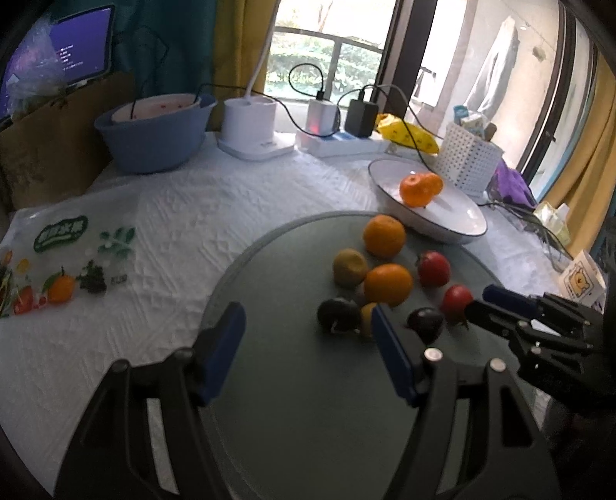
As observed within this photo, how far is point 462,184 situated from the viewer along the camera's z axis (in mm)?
349

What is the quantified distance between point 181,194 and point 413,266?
0.804ft

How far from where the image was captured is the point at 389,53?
0.361m

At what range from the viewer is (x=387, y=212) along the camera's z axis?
0.261 m

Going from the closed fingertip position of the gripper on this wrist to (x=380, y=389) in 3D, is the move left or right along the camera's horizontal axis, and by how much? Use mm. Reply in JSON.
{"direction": "right", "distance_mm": 47}

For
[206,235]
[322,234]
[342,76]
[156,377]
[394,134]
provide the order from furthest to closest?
1. [342,76]
2. [394,134]
3. [322,234]
4. [206,235]
5. [156,377]

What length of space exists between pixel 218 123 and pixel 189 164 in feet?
0.445

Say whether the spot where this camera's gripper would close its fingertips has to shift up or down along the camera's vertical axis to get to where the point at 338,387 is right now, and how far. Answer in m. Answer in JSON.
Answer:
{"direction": "down", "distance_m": 0.047}

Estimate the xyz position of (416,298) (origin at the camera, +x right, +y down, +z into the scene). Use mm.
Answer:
(92, 42, 179)

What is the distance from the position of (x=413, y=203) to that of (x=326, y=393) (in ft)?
0.739

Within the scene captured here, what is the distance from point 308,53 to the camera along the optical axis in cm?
132.9

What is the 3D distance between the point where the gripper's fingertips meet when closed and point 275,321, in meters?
0.028

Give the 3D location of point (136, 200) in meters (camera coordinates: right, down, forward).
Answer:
(-0.182, -0.052, 0.202)

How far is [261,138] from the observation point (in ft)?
1.064

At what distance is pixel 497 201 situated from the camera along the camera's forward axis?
0.375 meters

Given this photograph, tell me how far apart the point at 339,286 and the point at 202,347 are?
117 millimetres

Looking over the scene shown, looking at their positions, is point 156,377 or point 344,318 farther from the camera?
point 344,318

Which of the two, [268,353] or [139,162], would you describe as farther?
[139,162]

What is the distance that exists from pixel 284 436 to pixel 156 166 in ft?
0.944

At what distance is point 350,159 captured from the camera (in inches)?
14.19

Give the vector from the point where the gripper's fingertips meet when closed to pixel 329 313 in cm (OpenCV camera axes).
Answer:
(1.4, 0.4, 0.6)

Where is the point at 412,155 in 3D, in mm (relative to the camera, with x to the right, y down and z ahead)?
(215, -189, 417)

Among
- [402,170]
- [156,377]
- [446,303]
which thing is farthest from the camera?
[402,170]

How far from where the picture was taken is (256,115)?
11.62 inches

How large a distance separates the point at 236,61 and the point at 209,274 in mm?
315

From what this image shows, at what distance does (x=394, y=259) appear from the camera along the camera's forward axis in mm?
207

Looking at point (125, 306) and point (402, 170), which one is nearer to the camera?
point (125, 306)
